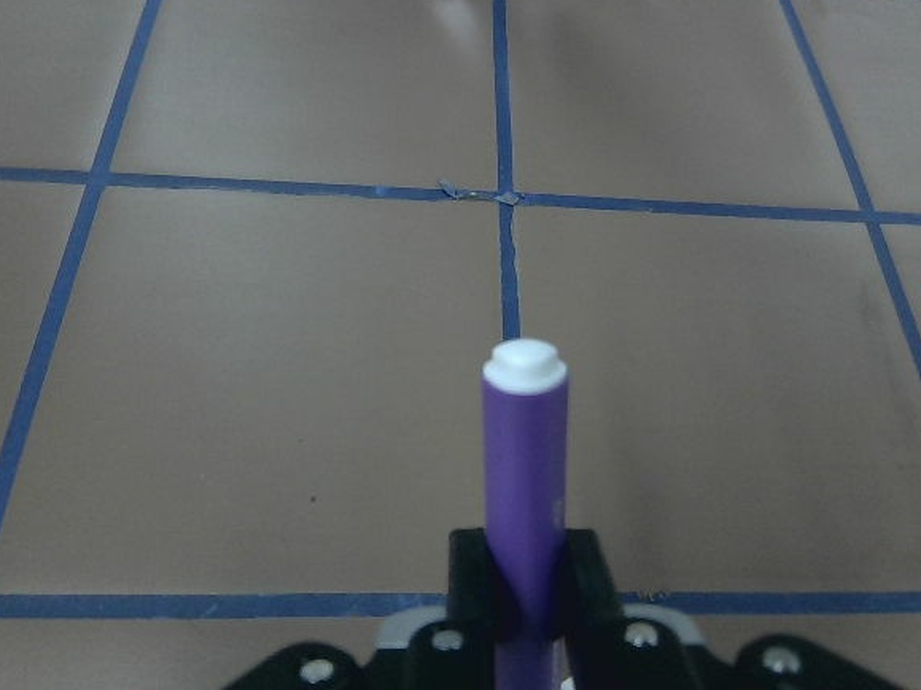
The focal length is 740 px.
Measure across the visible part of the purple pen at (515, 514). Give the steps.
Physical size ~ 1.5 cm
Endpoints: (487, 514), (563, 514)
Apparent size = 563 - 487 = 76 px
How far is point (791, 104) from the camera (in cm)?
53.1
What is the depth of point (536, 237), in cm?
44.8
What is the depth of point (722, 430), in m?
0.395
